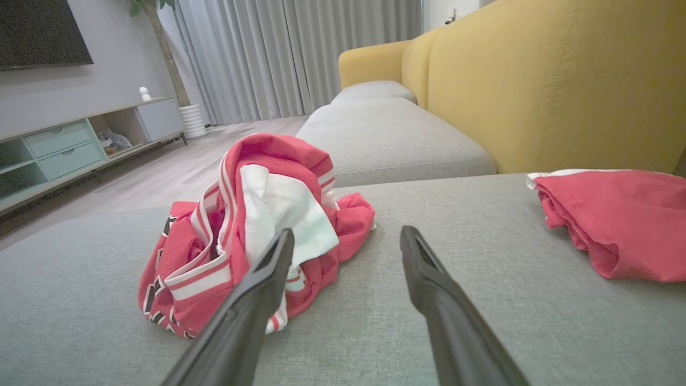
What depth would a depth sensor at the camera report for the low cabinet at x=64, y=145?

169.4 cm

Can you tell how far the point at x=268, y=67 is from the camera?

342.8 cm

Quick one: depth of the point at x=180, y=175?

192.6 cm

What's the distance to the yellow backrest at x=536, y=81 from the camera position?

48.2 cm

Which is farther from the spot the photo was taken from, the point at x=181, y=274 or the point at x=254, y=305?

The point at x=181, y=274

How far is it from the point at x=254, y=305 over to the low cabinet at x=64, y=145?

251.2 cm

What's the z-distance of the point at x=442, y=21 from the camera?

216.6 cm

